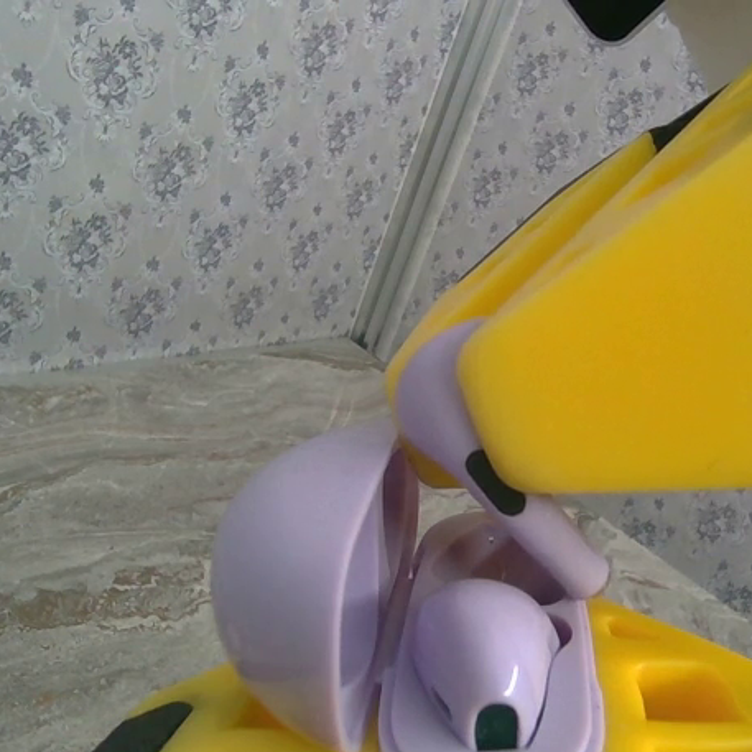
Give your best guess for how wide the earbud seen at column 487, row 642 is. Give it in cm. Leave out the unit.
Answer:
1.3
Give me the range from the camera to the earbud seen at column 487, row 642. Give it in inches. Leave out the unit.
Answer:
2.3
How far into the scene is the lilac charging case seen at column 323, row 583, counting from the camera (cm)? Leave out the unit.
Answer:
5.5
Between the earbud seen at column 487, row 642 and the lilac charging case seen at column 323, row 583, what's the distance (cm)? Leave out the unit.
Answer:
1.6
